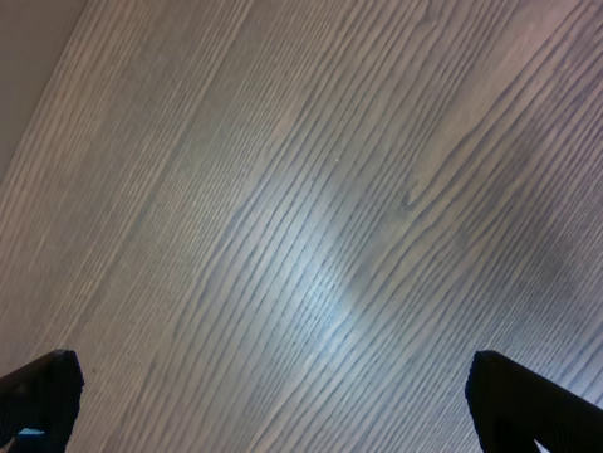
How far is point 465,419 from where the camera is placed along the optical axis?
32.7cm

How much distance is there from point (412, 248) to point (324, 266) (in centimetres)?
7.3

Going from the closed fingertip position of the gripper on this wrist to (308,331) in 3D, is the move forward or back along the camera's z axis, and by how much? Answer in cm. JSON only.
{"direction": "forward", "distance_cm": 25.6}

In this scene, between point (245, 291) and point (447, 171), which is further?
point (245, 291)

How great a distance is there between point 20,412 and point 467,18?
0.37 meters

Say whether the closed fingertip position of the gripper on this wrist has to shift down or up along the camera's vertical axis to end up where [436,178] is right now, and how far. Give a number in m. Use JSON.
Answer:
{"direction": "up", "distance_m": 0.073}

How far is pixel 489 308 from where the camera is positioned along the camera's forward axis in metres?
0.33

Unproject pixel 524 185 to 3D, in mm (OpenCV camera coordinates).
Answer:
(168, -31, 322)

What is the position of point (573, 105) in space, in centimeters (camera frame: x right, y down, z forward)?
(20.0, -9.0, 31.6)

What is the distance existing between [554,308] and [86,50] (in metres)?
0.48

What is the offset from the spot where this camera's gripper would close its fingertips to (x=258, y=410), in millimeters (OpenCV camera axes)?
(-31, 128, 263)

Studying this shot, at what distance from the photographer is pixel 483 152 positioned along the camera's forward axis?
0.33 m

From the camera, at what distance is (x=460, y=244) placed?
0.33 meters

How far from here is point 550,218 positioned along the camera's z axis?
31.8cm

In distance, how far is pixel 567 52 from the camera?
0.32 meters

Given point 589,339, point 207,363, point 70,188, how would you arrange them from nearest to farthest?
1. point 589,339
2. point 207,363
3. point 70,188

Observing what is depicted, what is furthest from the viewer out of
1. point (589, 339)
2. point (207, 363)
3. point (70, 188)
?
point (70, 188)

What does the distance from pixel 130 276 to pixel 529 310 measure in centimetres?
34.4

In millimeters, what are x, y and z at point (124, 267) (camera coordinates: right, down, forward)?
(-172, 40, 384)

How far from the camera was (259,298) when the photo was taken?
0.36 meters

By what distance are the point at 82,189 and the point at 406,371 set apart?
1.140 ft

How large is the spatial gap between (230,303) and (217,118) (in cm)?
16.9

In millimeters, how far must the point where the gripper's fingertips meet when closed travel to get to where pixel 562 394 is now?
57

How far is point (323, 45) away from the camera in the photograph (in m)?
0.35

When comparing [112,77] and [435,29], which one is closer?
[435,29]

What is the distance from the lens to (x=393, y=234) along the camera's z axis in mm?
339
